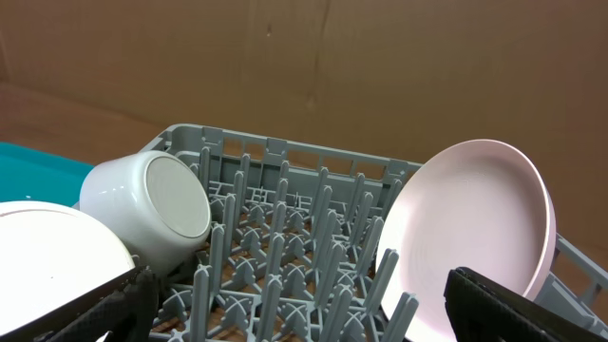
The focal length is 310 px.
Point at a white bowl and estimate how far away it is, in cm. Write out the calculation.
Pixel: (142, 193)
Endpoints: (104, 163), (200, 244)
Size in pixels = sqrt((200 - 104)^2 + (244 - 163)^2) = 126 px
Real size: about 10.6 cm
Depth = focal length * real size / size in pixels = 310 * 10.6 / 126 = 26.1 cm
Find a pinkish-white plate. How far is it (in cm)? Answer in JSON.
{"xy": [471, 218], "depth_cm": 28.4}
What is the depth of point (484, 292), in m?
0.076
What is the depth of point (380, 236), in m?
0.338
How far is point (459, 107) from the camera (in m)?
0.532
